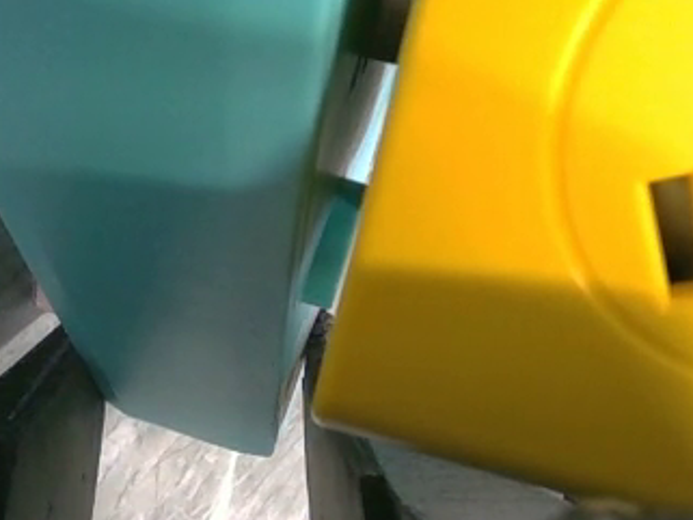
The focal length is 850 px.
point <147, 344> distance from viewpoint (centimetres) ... 11
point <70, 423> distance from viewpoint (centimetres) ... 11
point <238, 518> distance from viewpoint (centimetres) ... 26
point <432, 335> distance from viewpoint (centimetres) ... 7
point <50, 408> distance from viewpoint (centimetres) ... 10
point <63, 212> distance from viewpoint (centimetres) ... 8
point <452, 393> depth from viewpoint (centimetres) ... 7
